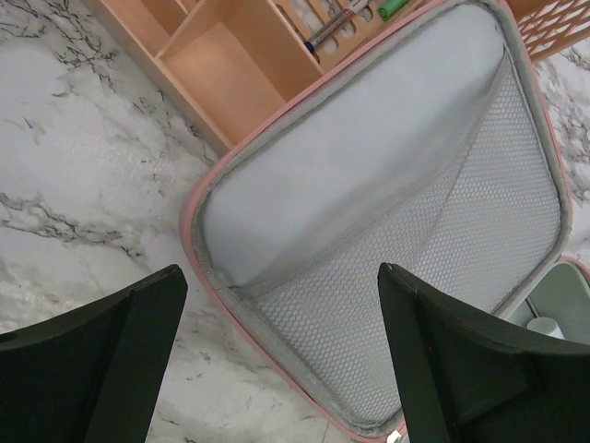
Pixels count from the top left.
### between pixel (153, 268) and pixel (435, 317) which is further from camera
pixel (153, 268)

### i need the depth for pixel (484, 96)
229 mm

### Of pixel (331, 46) and pixel (500, 329), which is a longer way from the camera?
pixel (331, 46)

### Can you measure pixel (500, 329) to pixel (435, 317)?
15 mm

### Pixel (153, 268) is how far from pixel (568, 226)?
329 mm

